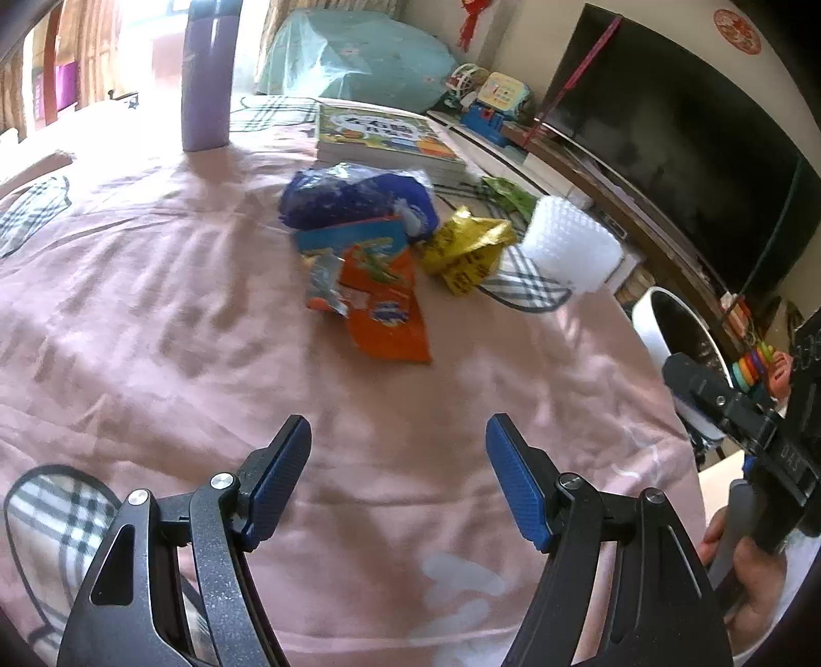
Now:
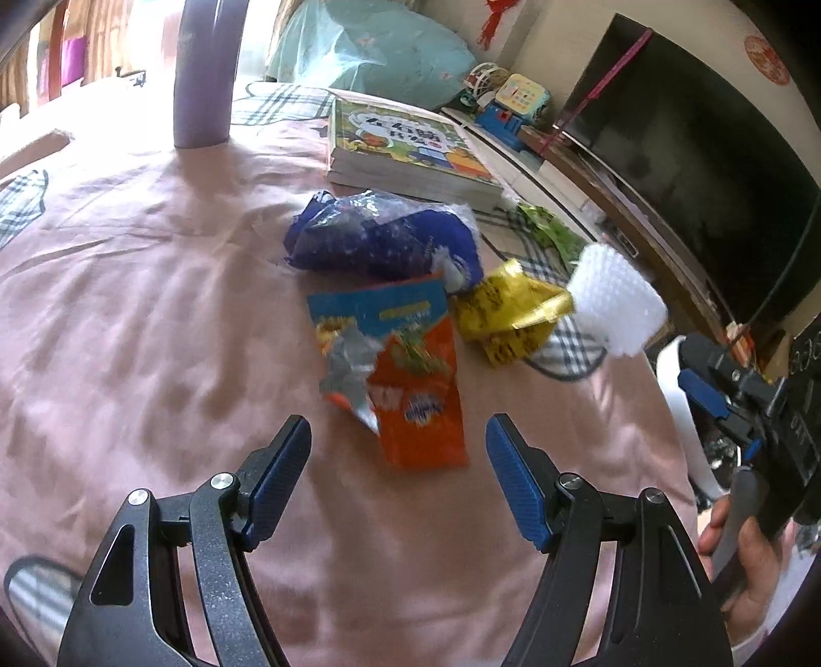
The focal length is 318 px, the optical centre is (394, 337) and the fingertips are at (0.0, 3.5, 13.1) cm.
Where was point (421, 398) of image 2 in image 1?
[386, 305]
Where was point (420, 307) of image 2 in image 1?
[384, 241]
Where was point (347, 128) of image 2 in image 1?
[329, 126]
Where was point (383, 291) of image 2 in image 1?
[353, 227]
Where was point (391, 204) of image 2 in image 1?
[359, 171]
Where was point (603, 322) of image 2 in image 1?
[561, 262]
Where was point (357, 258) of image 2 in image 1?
[335, 212]
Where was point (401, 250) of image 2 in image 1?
[367, 202]
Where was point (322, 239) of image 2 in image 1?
[307, 199]
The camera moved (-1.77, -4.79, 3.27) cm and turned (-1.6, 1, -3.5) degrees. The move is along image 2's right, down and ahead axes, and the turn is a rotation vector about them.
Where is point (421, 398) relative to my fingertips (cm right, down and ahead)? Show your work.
In image 1: (386, 305)
Lens distortion: small
Corrected for the turn = (386, 305) rotated by (1.6, -1, 3.5) degrees = (383, 295)
Parallax in y = 295 - 398 = -103 px
Pixels from centre = 295 - 337 = -42 px
Depth = (focal length · move down - pixels from centre · move ahead) / parallax = (318 · (-4.79) - (-42) · 3.27) / (-103) = (-1523.22 - (-137.34)) / (-103) = -1385.88 / (-103) = 13.5 cm
Right of the camera = (x - centre x) · depth / focal length = (421 - 394) · 13.5 / 318 = 1.1 cm
Down from the camera = (y - centre y) · depth / focal length = (398 - 337) · 13.5 / 318 = 2.6 cm
Offset = (right, down, depth) - fingertips = (1.1, 2.6, 13.5) - (0.0, 3.5, 13.1) = (1.1, -0.9, 0.4) cm
Between the fingers? maybe
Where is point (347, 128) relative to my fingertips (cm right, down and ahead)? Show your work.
In image 1: (329, 126)
Lens distortion: too large to triangulate
Depth by eye ≈ 23.7 cm
Right of the camera ≈ -4.2 cm
Down from the camera ≈ -18.8 cm
Offset = (right, down, depth) - fingertips = (-4.2, -18.8, 23.7) - (0.0, 3.5, 13.1) = (-4.2, -22.3, 10.6) cm
Between the fingers? no
